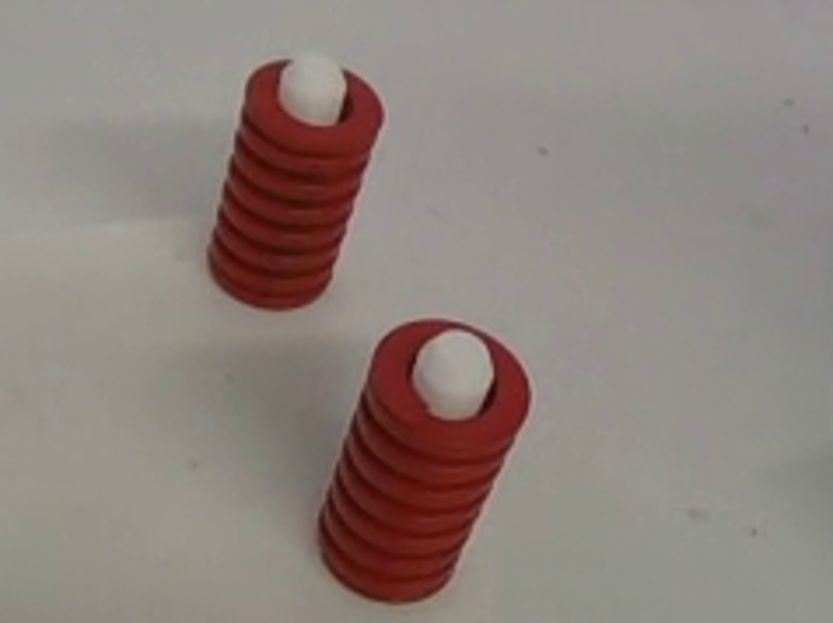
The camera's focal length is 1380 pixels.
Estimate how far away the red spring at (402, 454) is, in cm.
24.7
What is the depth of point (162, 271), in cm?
31.6
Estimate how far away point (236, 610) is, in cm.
26.3
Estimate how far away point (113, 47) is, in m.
0.387
